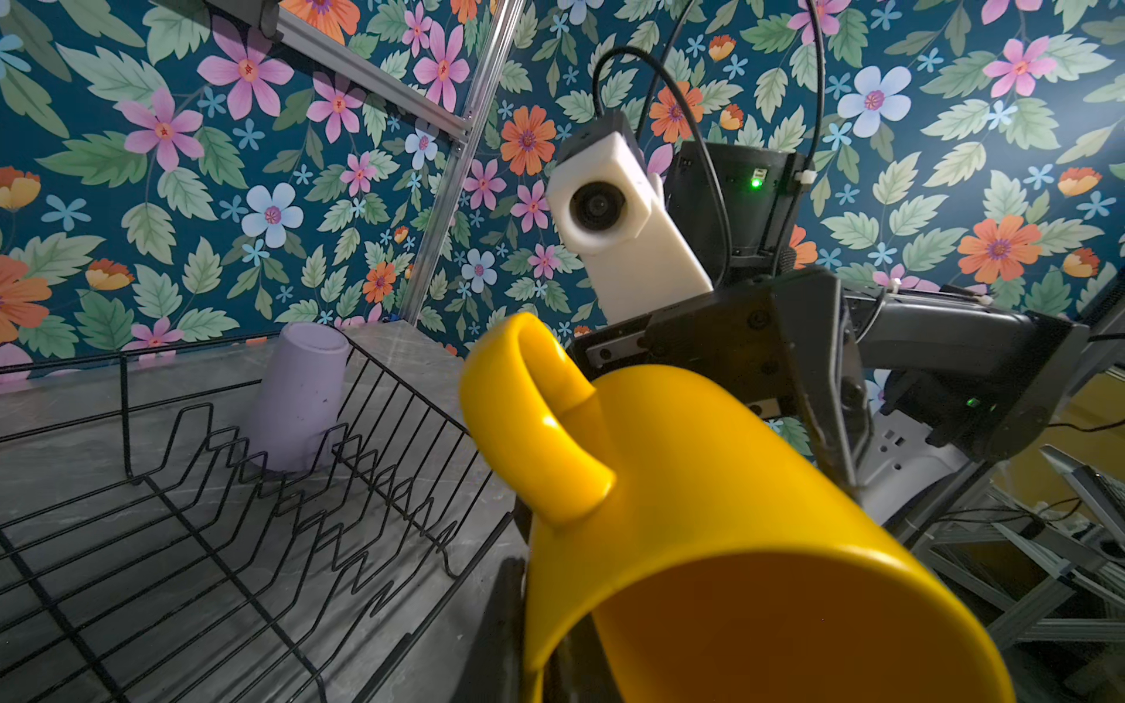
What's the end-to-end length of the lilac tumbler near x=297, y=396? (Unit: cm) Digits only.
15.3
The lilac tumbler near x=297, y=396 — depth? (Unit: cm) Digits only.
37.9
